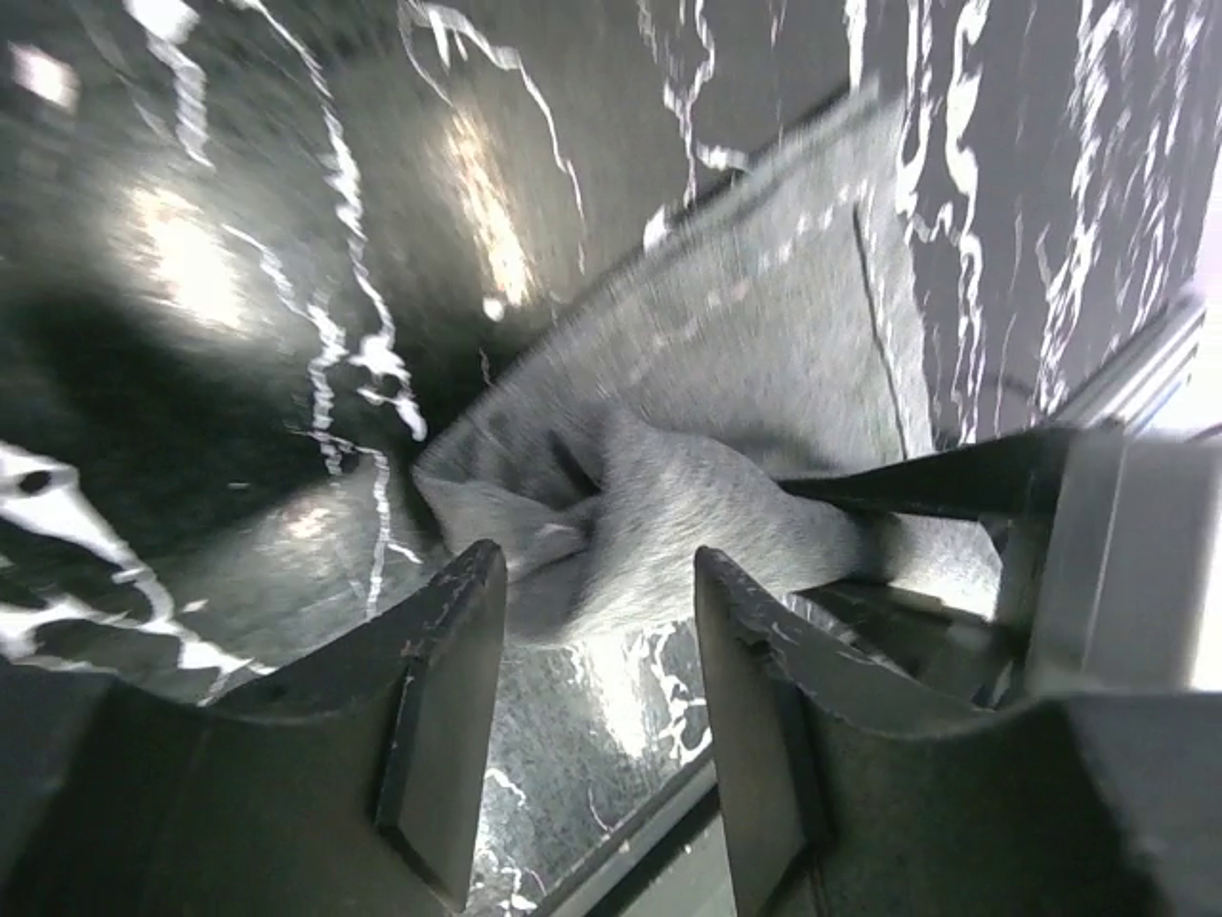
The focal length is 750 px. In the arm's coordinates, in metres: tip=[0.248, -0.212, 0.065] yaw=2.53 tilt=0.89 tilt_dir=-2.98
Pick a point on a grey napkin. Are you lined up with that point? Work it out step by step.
Grey napkin: at (749, 358)
Where the gripper would land if lowered vertically: (479, 500)
Offset right in the picture ≈ 0.108 m
Offset up in the picture ≈ 0.025 m
Picture right, in the arm's axes = (cos(yaw), sin(yaw)) = (cos(2.53), sin(2.53)) = (-0.819, 0.574)
Picture up, in the arm's axes = (-sin(yaw), cos(yaw)) = (-0.574, -0.819)
Move = offset right * picture right + offset up * picture up = 0.108 * (-0.819, 0.574) + 0.025 * (-0.574, -0.819) = (-0.103, 0.042) m
Target = tip + move = (0.248, -0.212) + (-0.103, 0.042) = (0.145, -0.170) m
Length of the move = sqrt((-0.103)^2 + 0.042^2) = 0.111 m
Lined up (within 0.02 m)? 0.111 >= 0.02, so no
